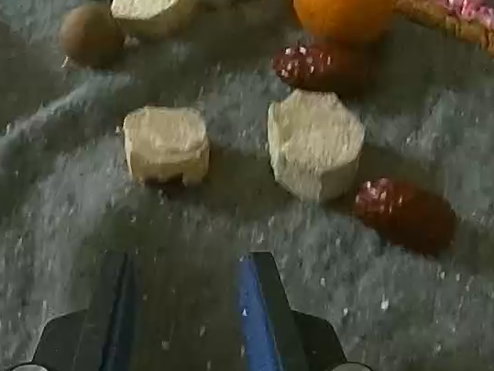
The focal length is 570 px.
the pale fruit chunk near (316, 140) measured width - 2.7 centimeters.
the pale fruit chunk near (316, 140) observed depth - 15.7 centimeters.
